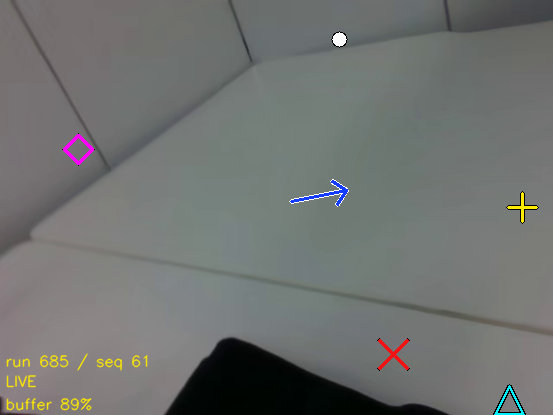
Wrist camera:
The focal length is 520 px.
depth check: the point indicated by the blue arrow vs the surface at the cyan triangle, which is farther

point indicated by the blue arrow

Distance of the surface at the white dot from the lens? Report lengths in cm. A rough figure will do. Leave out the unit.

91

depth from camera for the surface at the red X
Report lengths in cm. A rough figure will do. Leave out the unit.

34

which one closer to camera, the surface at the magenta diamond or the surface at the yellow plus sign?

surface at the yellow plus sign

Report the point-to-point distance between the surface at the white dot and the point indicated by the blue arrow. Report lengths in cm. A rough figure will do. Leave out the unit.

47

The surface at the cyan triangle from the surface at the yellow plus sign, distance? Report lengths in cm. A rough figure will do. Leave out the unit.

18

